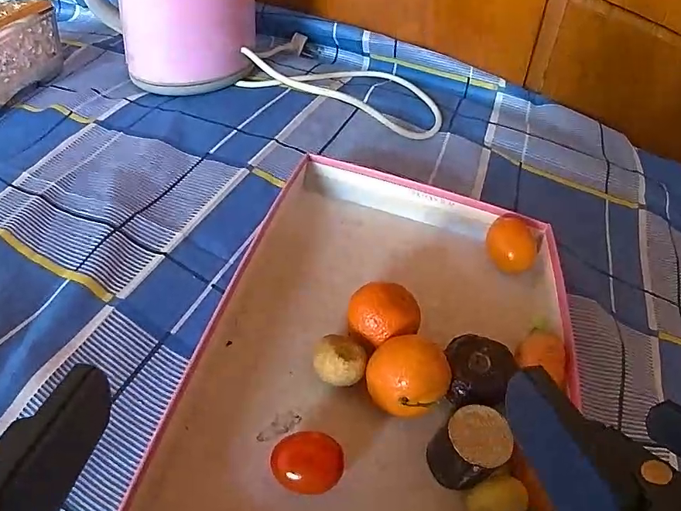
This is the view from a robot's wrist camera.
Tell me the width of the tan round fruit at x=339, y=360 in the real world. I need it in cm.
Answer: Approx. 2.6 centimetres.
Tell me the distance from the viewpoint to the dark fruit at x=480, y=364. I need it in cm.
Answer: Approx. 22.7 centimetres.
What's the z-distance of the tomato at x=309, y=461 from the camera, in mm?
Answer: Approx. 181 millimetres.
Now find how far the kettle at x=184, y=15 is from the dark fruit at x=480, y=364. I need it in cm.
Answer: Approx. 39.3 centimetres.
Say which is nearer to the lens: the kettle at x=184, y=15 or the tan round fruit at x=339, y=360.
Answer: The tan round fruit.
